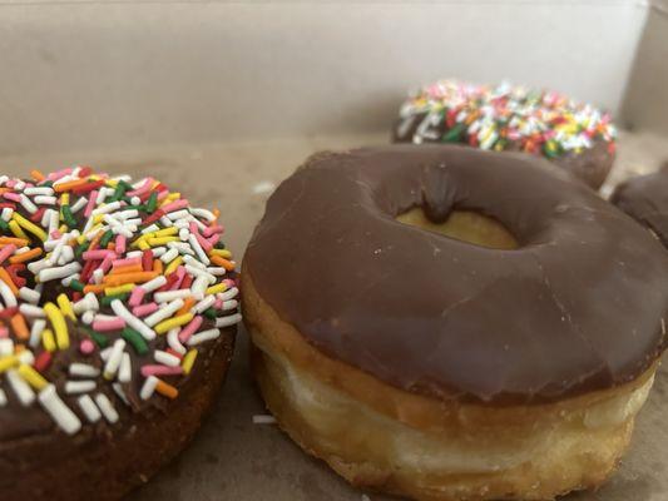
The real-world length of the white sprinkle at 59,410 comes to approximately 1 cm.
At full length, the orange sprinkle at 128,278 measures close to 1 cm.
